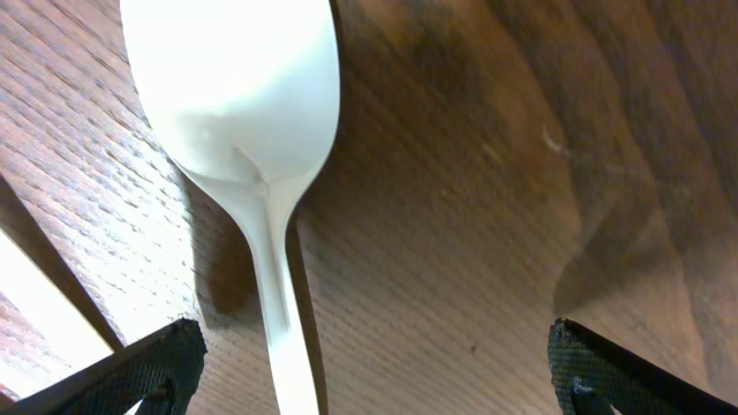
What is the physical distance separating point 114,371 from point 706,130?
0.126 metres

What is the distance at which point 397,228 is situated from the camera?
8.8 centimetres

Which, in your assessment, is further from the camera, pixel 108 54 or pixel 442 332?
pixel 442 332

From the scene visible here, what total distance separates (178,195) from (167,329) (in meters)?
0.030

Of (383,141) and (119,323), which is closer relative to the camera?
(383,141)

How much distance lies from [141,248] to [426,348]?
8.0 centimetres

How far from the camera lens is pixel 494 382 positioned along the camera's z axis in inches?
4.56

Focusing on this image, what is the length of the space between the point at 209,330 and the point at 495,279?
0.078 metres

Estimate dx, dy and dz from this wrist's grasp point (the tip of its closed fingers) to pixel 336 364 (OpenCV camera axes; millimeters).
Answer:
(-10, 13, 15)

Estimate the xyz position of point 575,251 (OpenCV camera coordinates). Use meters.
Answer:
(0.051, 0.011, 0.093)

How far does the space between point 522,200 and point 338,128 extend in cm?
4.5

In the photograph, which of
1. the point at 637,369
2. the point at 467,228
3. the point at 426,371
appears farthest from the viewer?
the point at 426,371

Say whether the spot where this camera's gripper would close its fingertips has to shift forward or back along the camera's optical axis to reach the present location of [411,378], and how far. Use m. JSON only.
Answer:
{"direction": "forward", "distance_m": 0.019}

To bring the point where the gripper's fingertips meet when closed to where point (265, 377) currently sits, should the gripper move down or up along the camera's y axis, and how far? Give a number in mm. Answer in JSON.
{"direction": "down", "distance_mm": 17}

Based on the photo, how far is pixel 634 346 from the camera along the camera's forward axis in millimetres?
110

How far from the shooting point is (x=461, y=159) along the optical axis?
0.263ft

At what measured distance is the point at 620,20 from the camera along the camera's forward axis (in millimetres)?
68

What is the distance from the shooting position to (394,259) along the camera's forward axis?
0.092m

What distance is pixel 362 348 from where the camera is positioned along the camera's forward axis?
107mm

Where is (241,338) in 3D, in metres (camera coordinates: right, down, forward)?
(-0.036, 0.036, 0.104)

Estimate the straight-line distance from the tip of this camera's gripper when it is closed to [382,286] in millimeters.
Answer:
14

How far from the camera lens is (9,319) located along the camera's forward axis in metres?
0.099

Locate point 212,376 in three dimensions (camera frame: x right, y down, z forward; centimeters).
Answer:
(-4.8, 5.0, 11.2)

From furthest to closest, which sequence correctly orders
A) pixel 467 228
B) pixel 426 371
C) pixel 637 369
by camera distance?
pixel 426 371 → pixel 467 228 → pixel 637 369

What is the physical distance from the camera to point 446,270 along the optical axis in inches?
3.72

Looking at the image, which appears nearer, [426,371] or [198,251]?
[198,251]
